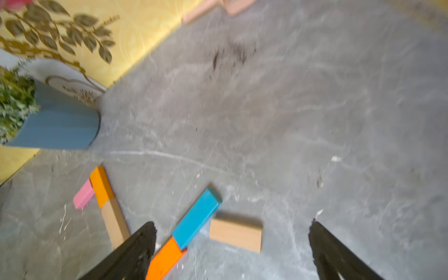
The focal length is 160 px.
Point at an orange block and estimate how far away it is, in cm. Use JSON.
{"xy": [98, 178], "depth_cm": 34.5}
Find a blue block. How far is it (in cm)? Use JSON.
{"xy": [209, 201], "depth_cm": 24.2}
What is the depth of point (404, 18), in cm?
21.6
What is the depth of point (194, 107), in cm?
31.4
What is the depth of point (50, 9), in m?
0.31
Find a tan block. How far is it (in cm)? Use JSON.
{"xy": [111, 212], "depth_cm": 30.8}
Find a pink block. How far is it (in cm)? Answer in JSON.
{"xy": [86, 193], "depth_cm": 35.1}
